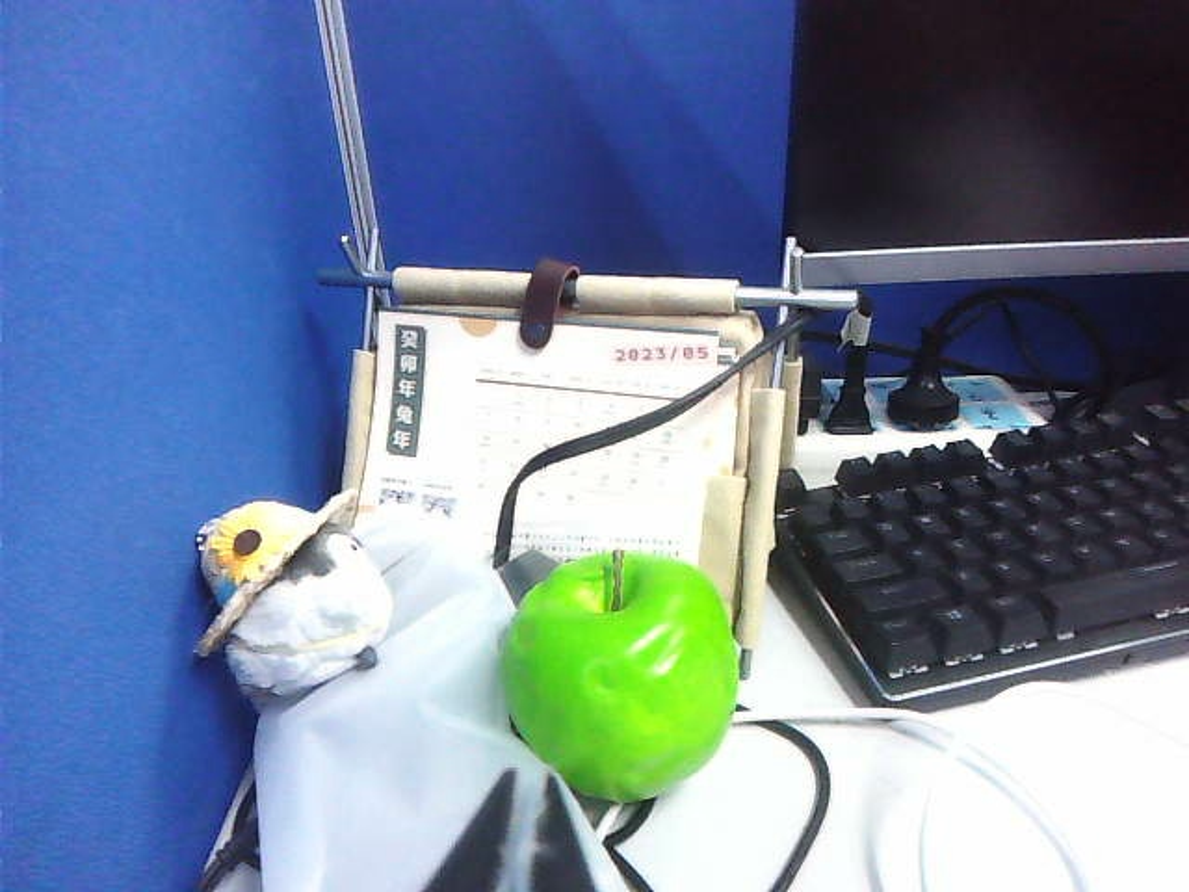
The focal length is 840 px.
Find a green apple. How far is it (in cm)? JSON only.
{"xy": [617, 658], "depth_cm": 25.9}
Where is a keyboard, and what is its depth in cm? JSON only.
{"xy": [963, 575], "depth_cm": 34.7}
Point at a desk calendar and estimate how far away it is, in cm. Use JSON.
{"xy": [472, 400], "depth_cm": 37.4}
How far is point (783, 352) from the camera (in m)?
0.34
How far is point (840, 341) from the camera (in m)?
0.47
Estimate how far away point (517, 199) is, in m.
0.53
